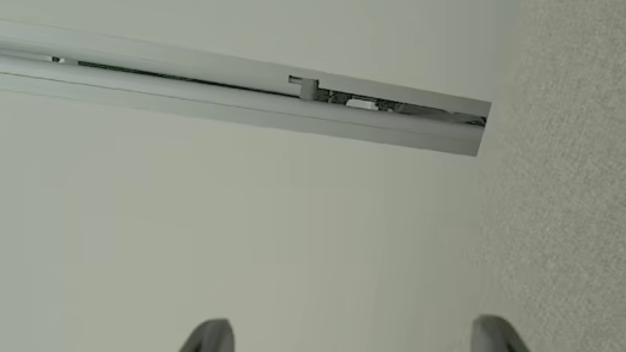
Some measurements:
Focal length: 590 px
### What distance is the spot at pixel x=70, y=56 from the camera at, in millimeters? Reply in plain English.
The z-distance from the camera to the spot at pixel x=70, y=56 is 671 millimeters.

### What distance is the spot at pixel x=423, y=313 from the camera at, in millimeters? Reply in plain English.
The z-distance from the camera to the spot at pixel x=423, y=313 is 767 millimeters.

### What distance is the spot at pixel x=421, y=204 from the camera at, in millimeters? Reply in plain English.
The z-distance from the camera to the spot at pixel x=421, y=204 is 718 millimeters.

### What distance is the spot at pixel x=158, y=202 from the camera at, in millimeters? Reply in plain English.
The z-distance from the camera to the spot at pixel x=158, y=202 is 720 millimeters.

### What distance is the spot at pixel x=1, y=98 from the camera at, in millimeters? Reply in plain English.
The z-distance from the camera to the spot at pixel x=1, y=98 is 680 millimeters.

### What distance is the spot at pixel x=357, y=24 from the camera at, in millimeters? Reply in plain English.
The z-distance from the camera to the spot at pixel x=357, y=24 is 652 millimeters.

